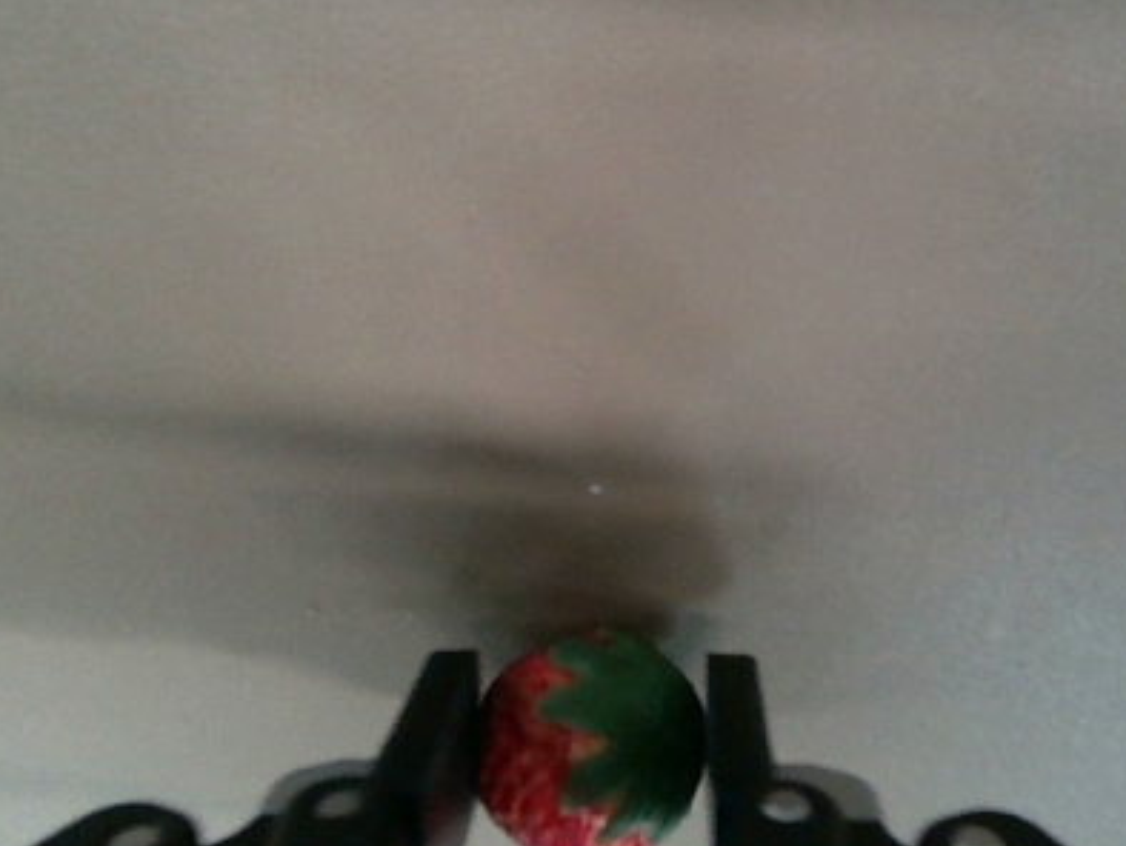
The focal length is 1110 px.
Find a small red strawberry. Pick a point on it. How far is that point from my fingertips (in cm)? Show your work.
Where the fingertips would meet: at (597, 718), depth ~ 16.4 cm
Small red strawberry: at (590, 770), depth ~ 13.4 cm
Forward = object depth - fingertip depth = 13.4 - 16.4 = -3.0 cm
Right of the fingertips ~ 0.1 cm
Down from the fingertips ~ -0.5 cm
Straight-line distance = sqrt(forward**2 + right**2 + down**2) = sqrt((-3.0)**2 + 0.1**2 + (-0.5)**2) = 3.0 cm
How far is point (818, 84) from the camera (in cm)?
10.7
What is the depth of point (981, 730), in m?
0.172
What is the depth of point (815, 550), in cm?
14.7
